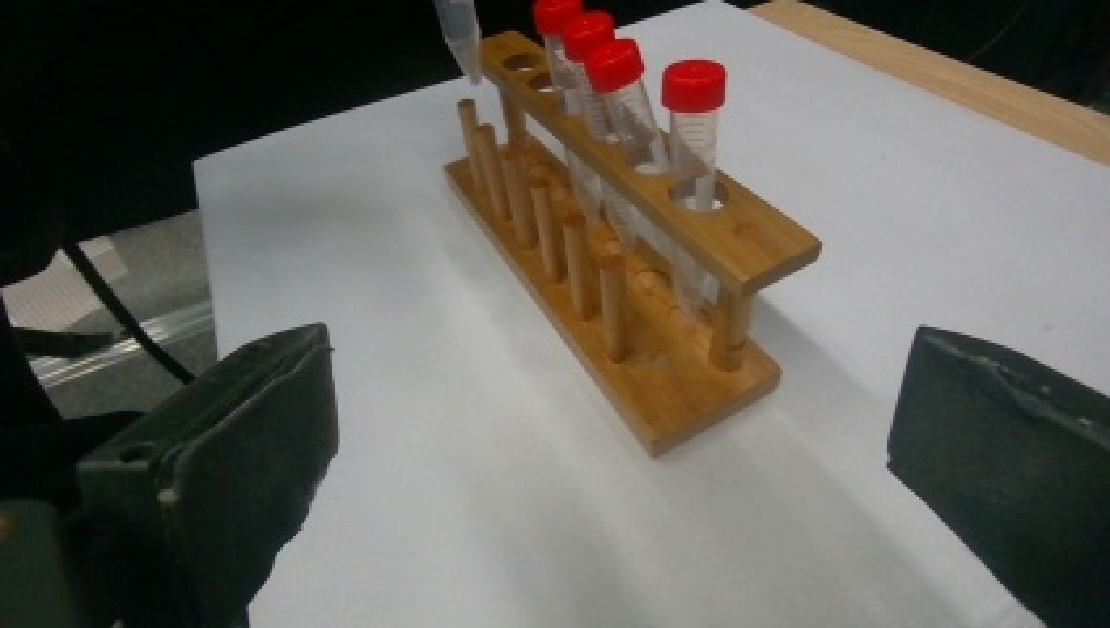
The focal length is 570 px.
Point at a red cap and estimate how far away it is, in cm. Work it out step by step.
Position in the image: (692, 77)
Opposite edges: (663, 86), (723, 86)
Apparent size = 723 - 663 = 60 px
Real size ≈ 1.9 cm
Distance from the camera = focal length × real size / apparent size = 570 × 1.9 / 60 = 18.1 cm
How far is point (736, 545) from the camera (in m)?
0.21
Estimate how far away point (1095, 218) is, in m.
0.31
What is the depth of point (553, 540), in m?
0.22
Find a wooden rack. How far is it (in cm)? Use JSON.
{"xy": [679, 370], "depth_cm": 24.8}
